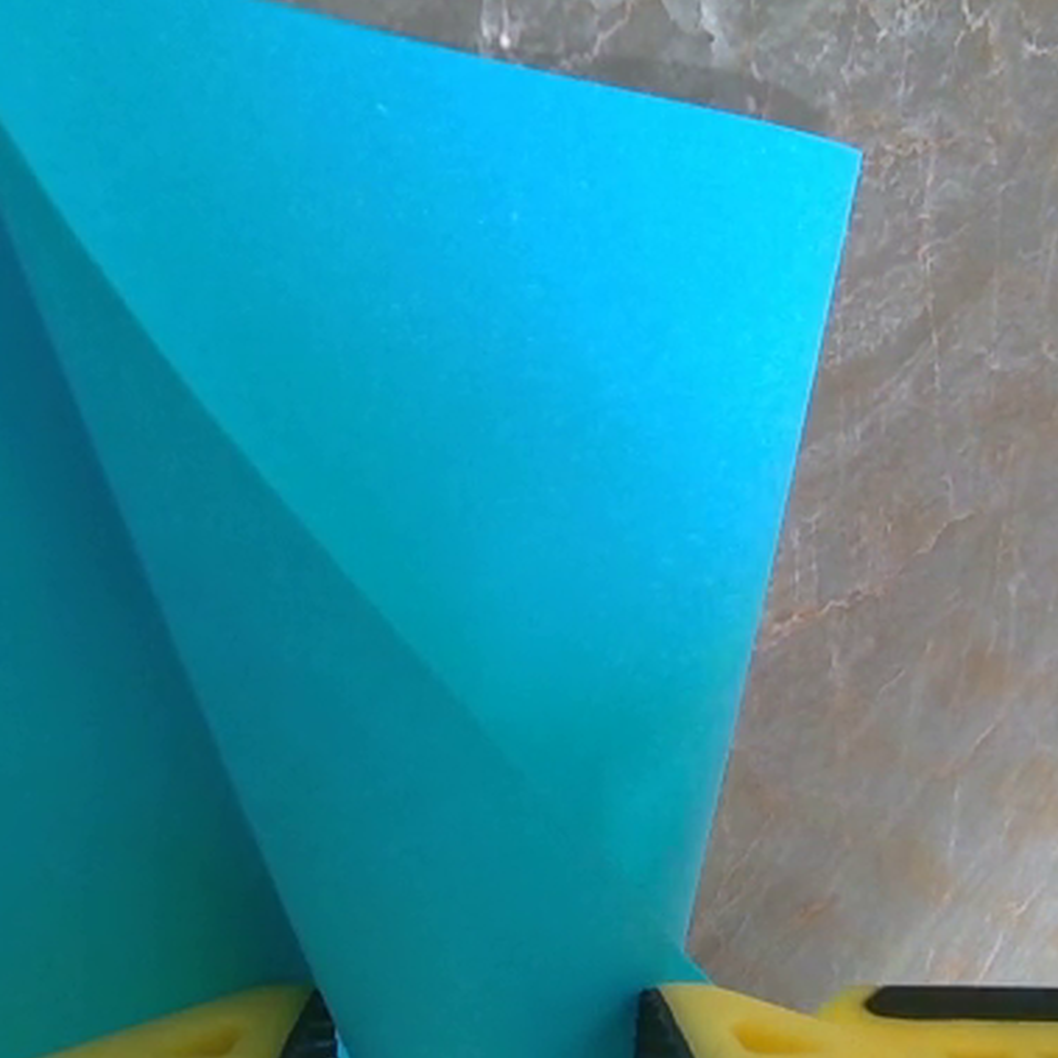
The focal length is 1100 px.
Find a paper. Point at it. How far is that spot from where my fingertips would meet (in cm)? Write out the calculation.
Where the fingertips would meet: at (483, 1031), depth ≈ 9.4 cm
Paper: at (280, 400), depth ≈ 7.0 cm
Ahead = object depth - fingertip depth = 7.0 - 9.4 = -2.4 cm
Right of the fingertips ≈ -1.3 cm
Down from the fingertips ≈ -4.9 cm
Straight-line distance = sqrt(ahead^2 + right^2 + down^2) = sqrt((-2.4)^2 + (-1.3)^2 + (-4.9)^2) = 5.6 cm
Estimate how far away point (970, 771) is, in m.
0.208
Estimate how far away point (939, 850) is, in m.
0.211
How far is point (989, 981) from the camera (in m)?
0.278
